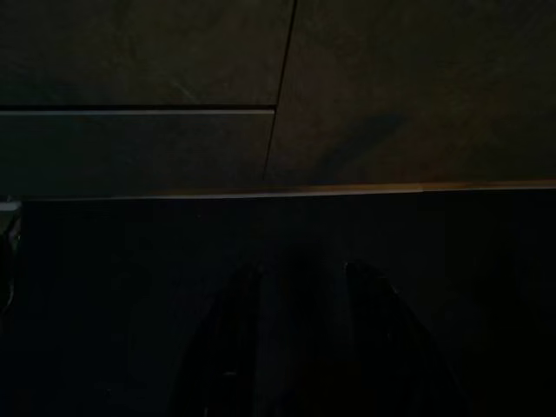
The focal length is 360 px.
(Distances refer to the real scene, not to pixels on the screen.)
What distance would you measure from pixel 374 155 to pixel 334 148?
0.08 metres

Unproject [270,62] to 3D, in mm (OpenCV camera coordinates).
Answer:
(-11, -147, 355)

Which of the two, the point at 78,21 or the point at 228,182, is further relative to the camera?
the point at 228,182

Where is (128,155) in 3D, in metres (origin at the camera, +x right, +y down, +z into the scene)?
(-0.224, -0.078, 0.515)

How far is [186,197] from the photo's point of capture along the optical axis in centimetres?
69.5

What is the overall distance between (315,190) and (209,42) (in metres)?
0.43

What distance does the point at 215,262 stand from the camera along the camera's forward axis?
659 millimetres

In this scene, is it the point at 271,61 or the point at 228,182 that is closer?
the point at 271,61

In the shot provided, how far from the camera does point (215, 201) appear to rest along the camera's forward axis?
69.9cm

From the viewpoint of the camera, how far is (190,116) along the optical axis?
433 mm

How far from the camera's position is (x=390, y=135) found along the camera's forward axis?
20.01 inches

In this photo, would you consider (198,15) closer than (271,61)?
Yes

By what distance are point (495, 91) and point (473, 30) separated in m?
0.12

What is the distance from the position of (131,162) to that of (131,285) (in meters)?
0.23

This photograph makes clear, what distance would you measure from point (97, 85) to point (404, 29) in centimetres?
31.4

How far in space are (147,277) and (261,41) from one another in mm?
477

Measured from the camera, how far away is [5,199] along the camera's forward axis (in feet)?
2.14

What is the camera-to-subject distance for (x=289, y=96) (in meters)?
0.41

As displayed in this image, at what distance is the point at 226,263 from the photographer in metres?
0.66

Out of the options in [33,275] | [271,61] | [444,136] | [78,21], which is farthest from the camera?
[33,275]

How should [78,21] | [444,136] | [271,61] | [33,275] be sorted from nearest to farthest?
[78,21], [271,61], [444,136], [33,275]

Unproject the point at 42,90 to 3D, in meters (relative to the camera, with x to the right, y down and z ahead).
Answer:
(-0.254, -0.125, 0.372)

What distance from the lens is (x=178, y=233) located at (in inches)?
26.42
